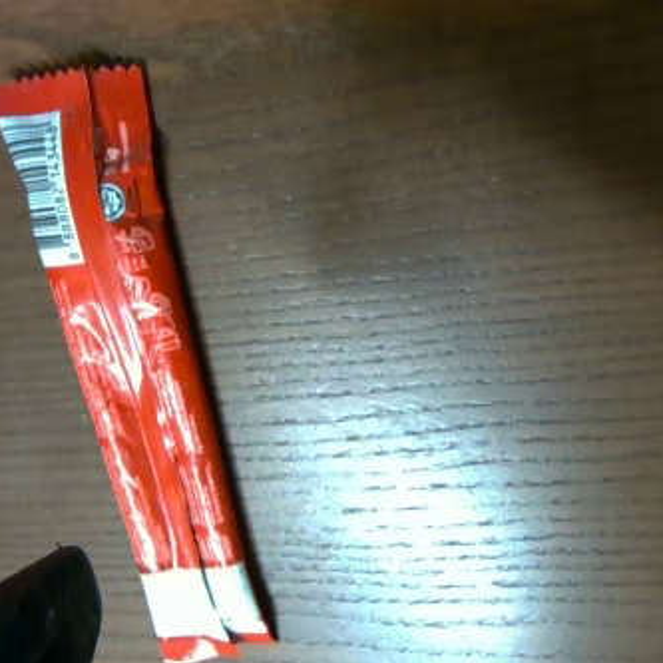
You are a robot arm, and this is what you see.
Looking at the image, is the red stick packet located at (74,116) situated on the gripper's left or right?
left
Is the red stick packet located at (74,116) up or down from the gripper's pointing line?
up
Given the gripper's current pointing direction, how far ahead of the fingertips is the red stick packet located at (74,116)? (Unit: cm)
7.2 centimeters
